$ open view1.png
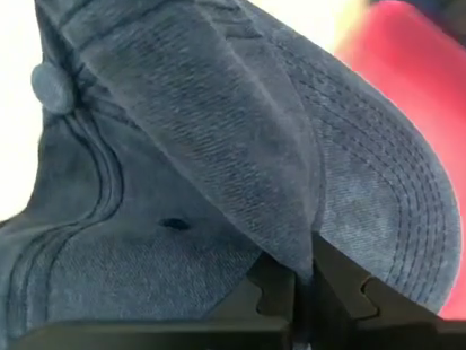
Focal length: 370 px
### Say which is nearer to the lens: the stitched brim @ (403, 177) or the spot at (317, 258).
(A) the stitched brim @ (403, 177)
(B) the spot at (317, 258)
B

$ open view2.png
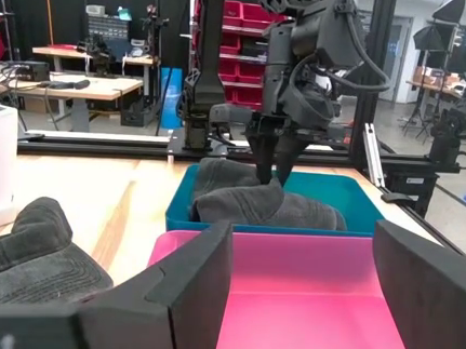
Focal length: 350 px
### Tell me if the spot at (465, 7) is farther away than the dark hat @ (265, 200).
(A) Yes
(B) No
A

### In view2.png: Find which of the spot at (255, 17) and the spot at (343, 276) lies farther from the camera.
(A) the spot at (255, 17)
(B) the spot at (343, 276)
A

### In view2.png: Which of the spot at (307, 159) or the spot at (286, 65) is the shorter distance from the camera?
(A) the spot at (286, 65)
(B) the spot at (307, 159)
A

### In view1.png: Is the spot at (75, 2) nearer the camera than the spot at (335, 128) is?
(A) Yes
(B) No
A

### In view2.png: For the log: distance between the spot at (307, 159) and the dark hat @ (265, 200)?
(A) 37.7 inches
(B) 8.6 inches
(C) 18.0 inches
C

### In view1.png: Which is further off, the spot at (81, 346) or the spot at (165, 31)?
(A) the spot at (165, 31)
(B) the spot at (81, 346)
A

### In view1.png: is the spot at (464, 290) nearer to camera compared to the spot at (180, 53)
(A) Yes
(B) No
B

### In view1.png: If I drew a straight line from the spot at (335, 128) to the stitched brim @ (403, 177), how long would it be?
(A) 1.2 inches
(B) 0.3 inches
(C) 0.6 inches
A

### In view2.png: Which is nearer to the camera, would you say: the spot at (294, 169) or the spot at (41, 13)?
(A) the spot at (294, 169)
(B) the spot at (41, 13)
A

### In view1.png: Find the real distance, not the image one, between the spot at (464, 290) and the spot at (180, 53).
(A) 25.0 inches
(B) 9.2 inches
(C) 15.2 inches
C

